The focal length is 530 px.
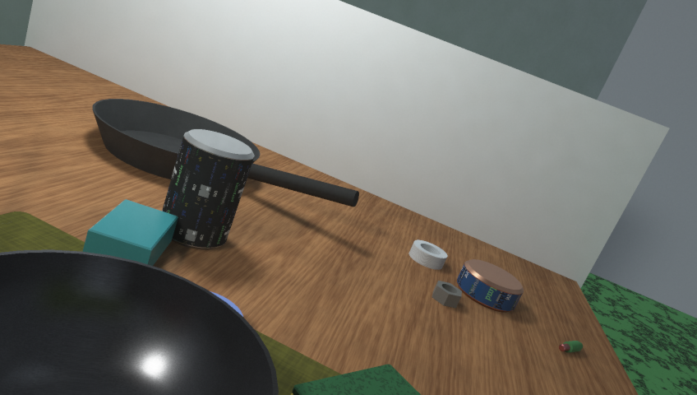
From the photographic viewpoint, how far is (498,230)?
979mm

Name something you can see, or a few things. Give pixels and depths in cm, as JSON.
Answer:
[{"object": "can", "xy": [490, 285], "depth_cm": 68.5}, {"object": "nut", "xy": [446, 294], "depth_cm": 64.9}]

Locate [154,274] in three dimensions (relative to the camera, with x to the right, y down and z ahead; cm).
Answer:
(-13.0, 5.1, 35.6)

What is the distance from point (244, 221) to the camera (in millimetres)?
668

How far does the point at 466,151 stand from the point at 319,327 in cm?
55.8

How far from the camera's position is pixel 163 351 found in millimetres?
348

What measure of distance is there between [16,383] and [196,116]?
634mm

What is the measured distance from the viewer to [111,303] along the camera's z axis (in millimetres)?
350

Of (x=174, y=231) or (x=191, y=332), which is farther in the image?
(x=174, y=231)

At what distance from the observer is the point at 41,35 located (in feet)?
3.589

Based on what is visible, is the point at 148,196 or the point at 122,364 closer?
the point at 122,364

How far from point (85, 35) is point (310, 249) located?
74.3 centimetres

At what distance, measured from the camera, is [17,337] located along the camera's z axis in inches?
12.49

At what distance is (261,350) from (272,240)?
33.3 centimetres

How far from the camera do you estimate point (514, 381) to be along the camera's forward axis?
54.1cm

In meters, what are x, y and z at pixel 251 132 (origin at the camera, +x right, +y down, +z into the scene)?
(-0.189, -0.126, 1.041)

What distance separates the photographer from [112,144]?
699 millimetres

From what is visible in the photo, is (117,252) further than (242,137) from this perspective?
No
